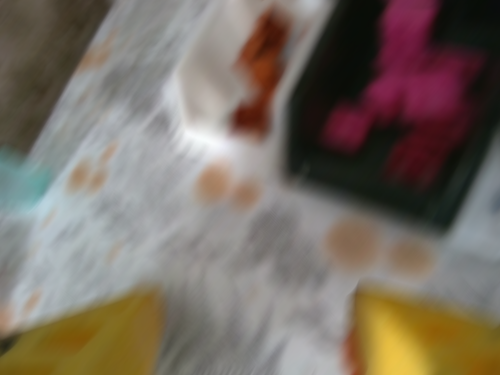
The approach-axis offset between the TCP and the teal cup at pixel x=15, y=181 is 0.289 metres.
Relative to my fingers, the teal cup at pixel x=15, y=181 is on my left.
